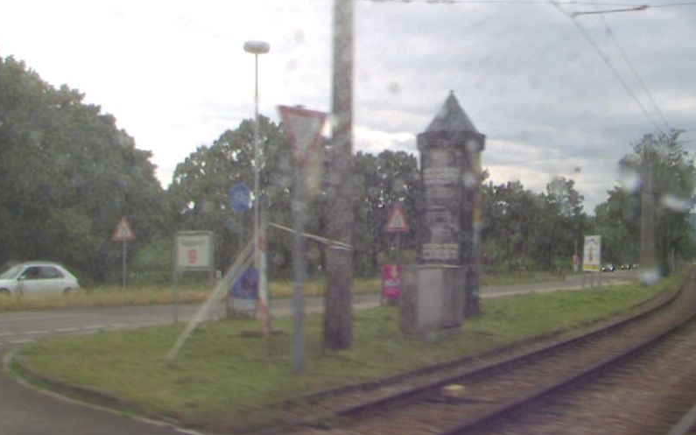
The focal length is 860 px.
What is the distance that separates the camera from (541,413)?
9.52 m

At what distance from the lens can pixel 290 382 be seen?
1018 cm

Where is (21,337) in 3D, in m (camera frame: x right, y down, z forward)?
(-5.77, 2.06, 15.59)

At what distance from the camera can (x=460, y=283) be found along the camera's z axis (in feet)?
53.7

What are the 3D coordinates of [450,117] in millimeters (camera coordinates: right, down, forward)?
(2513, -2322, 20840)

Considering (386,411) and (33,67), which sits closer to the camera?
(386,411)

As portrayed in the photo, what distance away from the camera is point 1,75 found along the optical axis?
49.5m

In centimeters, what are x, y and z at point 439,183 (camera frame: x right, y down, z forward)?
(223, -77, 2053)

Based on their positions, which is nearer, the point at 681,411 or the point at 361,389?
the point at 681,411

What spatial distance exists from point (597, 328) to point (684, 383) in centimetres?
1031

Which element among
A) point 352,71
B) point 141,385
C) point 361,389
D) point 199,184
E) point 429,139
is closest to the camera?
point 141,385

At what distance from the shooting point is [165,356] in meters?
11.9

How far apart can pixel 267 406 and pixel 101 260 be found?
5225 cm

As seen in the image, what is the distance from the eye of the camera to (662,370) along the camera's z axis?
13.3 m

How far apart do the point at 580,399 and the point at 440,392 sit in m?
1.79

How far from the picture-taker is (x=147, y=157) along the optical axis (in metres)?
56.0

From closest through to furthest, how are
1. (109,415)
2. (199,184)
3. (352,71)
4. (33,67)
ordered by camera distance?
(109,415) < (352,71) < (33,67) < (199,184)

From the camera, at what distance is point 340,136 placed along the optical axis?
13.6m

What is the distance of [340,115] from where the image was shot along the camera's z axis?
13.6 m

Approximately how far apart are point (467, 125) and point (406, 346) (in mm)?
8016

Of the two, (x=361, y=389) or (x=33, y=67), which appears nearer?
(x=361, y=389)

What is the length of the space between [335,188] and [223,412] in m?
5.58

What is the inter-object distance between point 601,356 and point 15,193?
133ft
